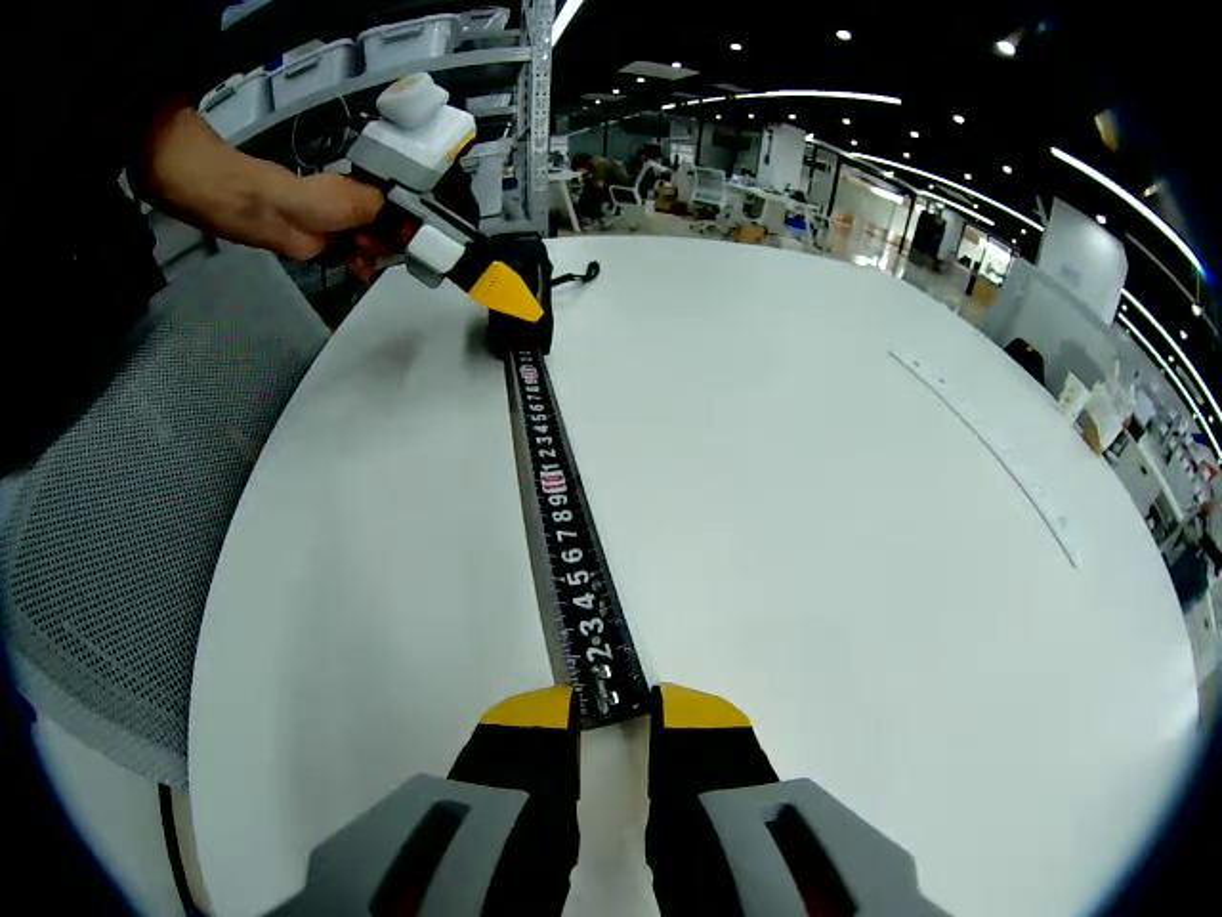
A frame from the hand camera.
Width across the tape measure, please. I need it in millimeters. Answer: Around 27 mm.
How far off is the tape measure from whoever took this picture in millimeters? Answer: Around 124 mm.
